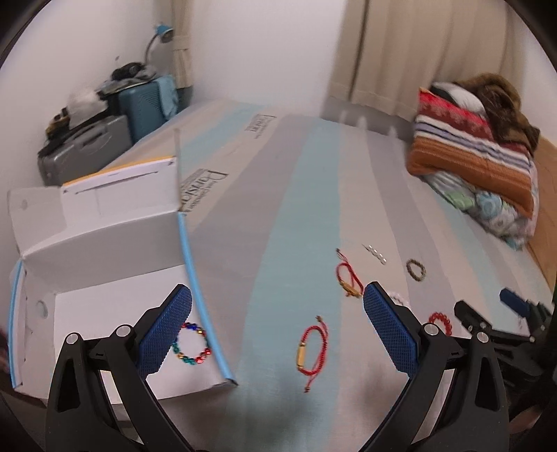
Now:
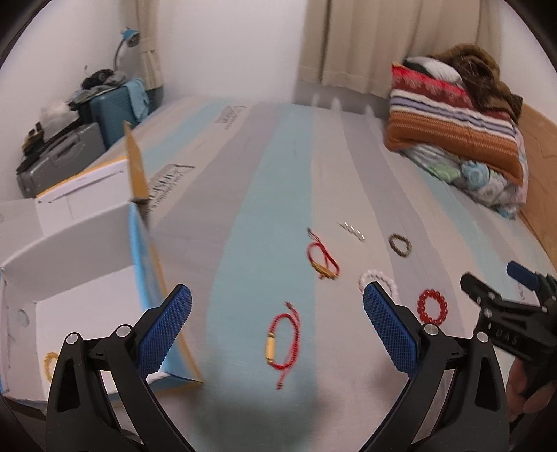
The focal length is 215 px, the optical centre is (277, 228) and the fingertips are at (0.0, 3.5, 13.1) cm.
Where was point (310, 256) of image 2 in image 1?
[338, 275]
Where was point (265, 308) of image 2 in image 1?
[297, 320]
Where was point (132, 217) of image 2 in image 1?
[183, 226]
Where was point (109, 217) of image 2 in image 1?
[155, 222]
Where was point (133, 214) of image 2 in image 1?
[182, 224]
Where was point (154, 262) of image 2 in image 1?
[196, 270]
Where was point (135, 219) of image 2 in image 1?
[185, 229]
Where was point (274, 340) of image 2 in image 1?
[305, 348]
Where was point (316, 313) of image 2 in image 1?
[342, 327]
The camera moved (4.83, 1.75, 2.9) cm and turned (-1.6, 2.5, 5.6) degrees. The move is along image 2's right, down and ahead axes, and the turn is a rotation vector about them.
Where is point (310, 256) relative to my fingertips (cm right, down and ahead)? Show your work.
Same point in image 1: (338, 275)
Lens distortion: too large to triangulate
Depth ≈ 35.3 cm
Right of the camera = (x - centre x) * depth / focal length = (310 - 277) * 35.3 / 215 = 5.4 cm
Down from the camera = (y - centre y) * depth / focal length = (256 - 228) * 35.3 / 215 = 4.6 cm
Offset = (right, down, depth) - fingertips = (5.4, 4.6, 35.3) - (0.0, 3.5, 13.1) = (5.4, 1.1, 22.2) cm
Between the fingers? no
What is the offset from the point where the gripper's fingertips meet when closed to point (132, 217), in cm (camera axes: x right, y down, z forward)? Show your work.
Same point in image 1: (183, 226)
Lens distortion: too large to triangulate
Depth ≈ 22.7 cm
Right of the camera ≈ -18.3 cm
Down from the camera ≈ -1.5 cm
Offset = (right, down, depth) - fingertips = (-18.3, -1.5, 22.7) - (0.0, 3.5, 13.1) = (-18.3, -5.0, 9.6) cm
Between the fingers? no
